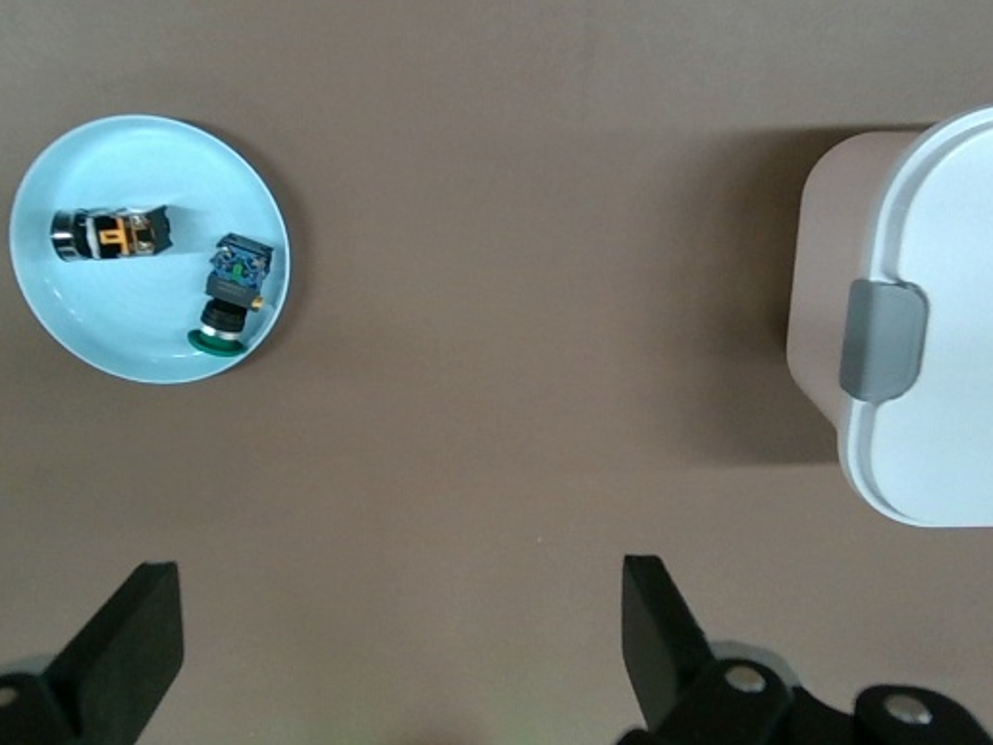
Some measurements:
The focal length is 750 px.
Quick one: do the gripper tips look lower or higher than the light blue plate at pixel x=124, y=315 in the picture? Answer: In the picture, the gripper tips appear lower than the light blue plate at pixel x=124, y=315.
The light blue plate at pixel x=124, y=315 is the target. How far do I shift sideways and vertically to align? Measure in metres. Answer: Roughly 0.224 m to the left and 0.012 m up.
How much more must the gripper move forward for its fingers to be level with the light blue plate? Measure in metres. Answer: About 0.366 m along the axis.
